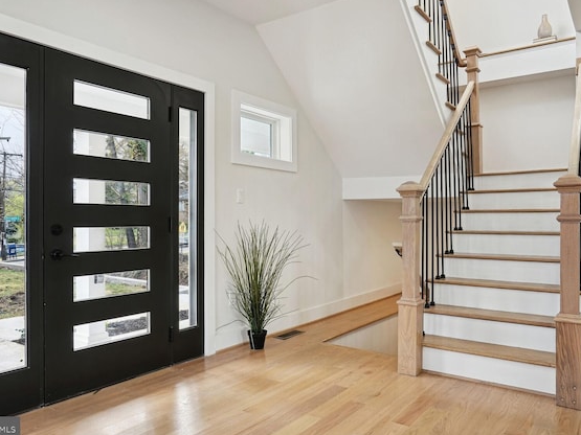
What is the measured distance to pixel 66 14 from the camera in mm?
2690

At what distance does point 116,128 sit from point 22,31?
2.38 feet

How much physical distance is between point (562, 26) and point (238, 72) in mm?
3727

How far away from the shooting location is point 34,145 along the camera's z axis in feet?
8.33

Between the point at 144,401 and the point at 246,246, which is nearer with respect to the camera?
the point at 144,401

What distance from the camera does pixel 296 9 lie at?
3.69 metres

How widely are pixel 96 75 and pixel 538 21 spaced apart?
4.82 metres

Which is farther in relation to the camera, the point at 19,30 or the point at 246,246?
the point at 246,246

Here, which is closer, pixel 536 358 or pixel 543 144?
pixel 536 358

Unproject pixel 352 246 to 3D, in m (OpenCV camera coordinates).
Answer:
(0.72, 0.34, 5.47)

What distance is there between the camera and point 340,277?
5265mm

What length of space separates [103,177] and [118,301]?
0.80m

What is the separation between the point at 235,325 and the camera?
3.85 m

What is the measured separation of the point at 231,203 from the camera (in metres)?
3.81

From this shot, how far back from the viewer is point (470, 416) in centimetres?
246

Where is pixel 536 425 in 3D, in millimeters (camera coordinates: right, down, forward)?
(1226, 1037, 2356)

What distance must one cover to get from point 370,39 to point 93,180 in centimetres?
234

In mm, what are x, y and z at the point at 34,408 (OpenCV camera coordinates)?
(-1398, 1041, 2527)

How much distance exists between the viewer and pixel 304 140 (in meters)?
4.68

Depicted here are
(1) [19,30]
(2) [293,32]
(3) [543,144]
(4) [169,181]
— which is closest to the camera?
(1) [19,30]

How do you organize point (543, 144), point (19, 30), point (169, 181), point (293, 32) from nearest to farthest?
point (19, 30)
point (169, 181)
point (293, 32)
point (543, 144)

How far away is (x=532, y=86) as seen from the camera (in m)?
5.35

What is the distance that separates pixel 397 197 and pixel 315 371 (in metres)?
2.36
